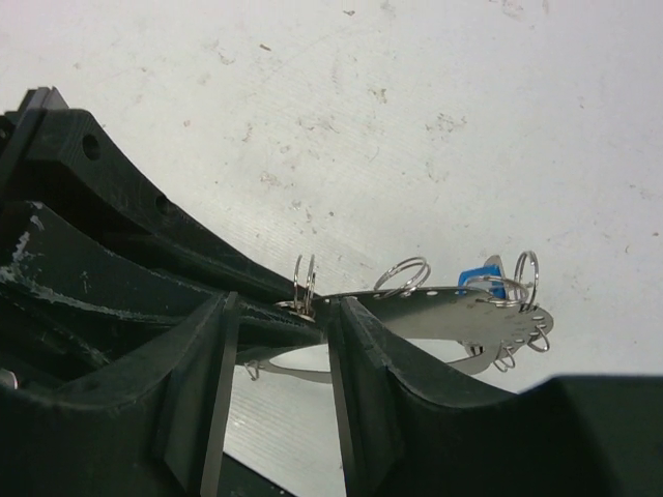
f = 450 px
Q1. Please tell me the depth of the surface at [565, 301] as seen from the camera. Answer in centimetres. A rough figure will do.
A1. I'd say 40 cm.

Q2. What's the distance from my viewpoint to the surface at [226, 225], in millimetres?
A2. It's roughly 403 mm from the lens.

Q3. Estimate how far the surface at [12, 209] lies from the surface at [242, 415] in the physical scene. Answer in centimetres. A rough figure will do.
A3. Looks like 30 cm.

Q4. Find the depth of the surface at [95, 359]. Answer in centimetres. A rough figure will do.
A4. Somewhere near 14 cm.

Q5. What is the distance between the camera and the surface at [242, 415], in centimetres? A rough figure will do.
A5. Its depth is about 37 cm.

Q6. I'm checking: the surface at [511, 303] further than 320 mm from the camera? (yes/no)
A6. no

